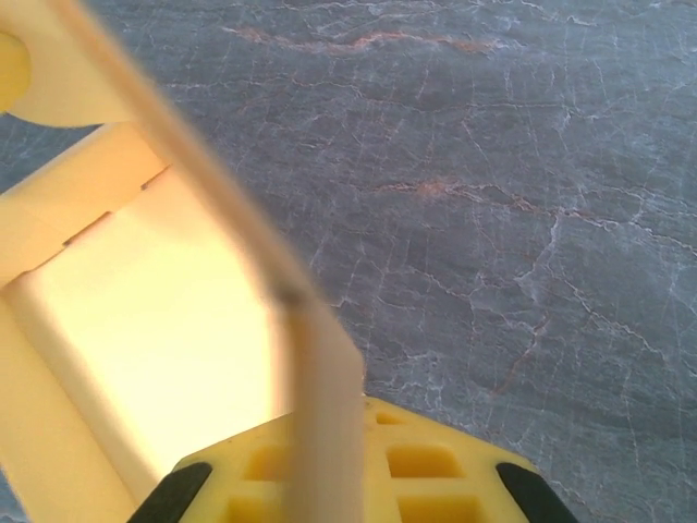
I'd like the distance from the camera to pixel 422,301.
19.7 cm
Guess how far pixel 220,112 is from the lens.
25.5 cm
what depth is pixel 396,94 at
24.4 cm
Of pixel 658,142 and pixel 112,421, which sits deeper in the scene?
Pixel 658,142
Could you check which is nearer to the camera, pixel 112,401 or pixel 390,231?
Pixel 112,401
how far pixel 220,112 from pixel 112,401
16.8 cm
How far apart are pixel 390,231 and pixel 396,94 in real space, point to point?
8.7 cm
